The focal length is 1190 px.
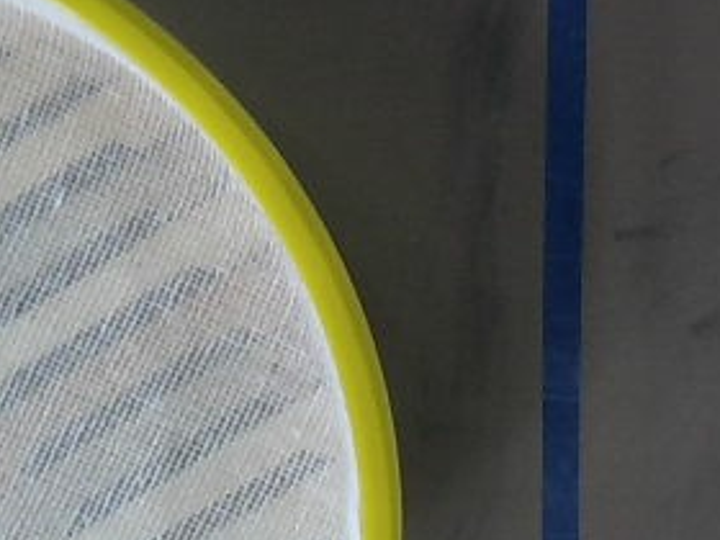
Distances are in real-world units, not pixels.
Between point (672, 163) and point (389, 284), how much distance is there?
7.9 cm

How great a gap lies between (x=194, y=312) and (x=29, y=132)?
0.045 m

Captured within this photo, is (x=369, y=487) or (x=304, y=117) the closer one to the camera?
(x=369, y=487)

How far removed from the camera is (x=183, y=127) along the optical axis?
22.0 cm

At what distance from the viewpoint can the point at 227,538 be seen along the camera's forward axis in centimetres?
22.4

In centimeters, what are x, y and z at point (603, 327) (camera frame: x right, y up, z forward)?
(6.4, -1.5, 31.6)

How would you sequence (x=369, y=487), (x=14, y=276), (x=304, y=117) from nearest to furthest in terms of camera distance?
(x=369, y=487), (x=14, y=276), (x=304, y=117)

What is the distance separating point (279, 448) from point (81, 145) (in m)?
0.068

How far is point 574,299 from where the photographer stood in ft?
1.033

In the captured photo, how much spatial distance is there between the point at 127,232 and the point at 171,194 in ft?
0.036

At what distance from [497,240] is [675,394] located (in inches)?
2.47

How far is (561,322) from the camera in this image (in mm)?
315

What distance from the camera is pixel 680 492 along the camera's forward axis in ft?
1.048

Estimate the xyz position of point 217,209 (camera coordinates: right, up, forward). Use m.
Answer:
(-0.027, 0.011, 0.222)

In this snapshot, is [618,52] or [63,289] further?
[618,52]

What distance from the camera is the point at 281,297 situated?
0.731 feet

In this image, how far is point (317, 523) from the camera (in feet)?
0.729

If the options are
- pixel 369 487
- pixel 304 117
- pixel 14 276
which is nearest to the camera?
pixel 369 487

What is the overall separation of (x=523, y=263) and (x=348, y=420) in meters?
0.129

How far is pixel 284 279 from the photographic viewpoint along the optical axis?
22.3 cm

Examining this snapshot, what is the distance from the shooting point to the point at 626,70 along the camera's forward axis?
1.023 feet

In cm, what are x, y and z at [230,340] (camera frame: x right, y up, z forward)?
(-2.5, -1.3, 22.4)

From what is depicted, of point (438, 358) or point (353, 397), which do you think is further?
point (438, 358)
